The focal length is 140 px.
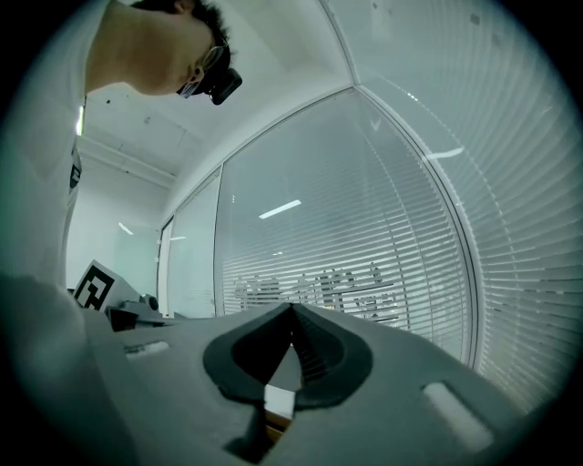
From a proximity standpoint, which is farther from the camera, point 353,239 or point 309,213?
point 309,213

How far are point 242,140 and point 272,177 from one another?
25.58 inches

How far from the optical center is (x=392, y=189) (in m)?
0.43

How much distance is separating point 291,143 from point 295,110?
0.35 metres

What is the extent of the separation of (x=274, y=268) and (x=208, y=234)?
0.66m

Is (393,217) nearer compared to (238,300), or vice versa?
(393,217)

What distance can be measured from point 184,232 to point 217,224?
66.4cm

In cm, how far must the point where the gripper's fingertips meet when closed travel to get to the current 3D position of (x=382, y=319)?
45.6

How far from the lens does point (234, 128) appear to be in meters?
1.20

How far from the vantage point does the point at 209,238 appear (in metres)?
0.91

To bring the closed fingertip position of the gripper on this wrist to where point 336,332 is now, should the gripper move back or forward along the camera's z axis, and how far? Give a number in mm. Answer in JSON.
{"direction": "back", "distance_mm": 45}

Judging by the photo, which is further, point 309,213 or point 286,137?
point 286,137

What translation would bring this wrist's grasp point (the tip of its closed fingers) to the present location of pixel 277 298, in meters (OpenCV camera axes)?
(-0.062, 0.233, 0.455)

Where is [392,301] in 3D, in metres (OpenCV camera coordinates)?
(0.321, 0.223, 0.362)

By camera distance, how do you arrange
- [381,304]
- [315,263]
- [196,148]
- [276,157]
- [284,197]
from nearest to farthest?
[381,304] < [315,263] < [284,197] < [276,157] < [196,148]

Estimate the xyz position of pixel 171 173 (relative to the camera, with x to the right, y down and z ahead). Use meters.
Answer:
(-2.378, -1.175, 2.034)

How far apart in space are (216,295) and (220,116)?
229.6cm

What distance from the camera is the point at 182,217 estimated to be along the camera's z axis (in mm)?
1338

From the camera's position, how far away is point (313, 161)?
2.061ft

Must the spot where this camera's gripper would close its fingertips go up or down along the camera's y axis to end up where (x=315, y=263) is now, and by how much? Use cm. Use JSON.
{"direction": "down", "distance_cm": 6.4}

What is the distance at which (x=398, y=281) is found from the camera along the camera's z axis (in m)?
0.37

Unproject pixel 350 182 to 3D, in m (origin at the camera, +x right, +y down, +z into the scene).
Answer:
(0.233, -0.209, 0.520)

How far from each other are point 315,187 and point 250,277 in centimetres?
53.3

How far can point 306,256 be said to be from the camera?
1.790 feet

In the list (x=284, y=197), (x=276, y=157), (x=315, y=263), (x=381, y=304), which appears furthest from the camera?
(x=276, y=157)

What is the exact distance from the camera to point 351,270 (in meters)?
0.45

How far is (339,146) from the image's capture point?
0.58 meters
